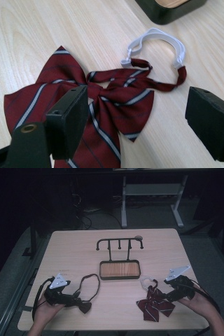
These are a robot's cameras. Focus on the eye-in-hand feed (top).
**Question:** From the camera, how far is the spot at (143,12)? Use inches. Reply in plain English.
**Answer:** From the viewpoint of this photo, the spot at (143,12) is 8.1 in away.

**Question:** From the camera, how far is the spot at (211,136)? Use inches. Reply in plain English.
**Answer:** From the viewpoint of this photo, the spot at (211,136) is 2.8 in away.

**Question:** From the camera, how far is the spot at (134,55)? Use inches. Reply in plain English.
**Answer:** From the viewpoint of this photo, the spot at (134,55) is 7.3 in away.

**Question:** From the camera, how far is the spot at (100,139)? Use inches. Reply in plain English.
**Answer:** From the viewpoint of this photo, the spot at (100,139) is 5.9 in away.

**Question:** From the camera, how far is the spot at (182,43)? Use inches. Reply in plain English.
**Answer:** From the viewpoint of this photo, the spot at (182,43) is 7.5 in away.

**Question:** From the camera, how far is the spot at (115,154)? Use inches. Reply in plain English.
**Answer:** From the viewpoint of this photo, the spot at (115,154) is 5.7 in away.

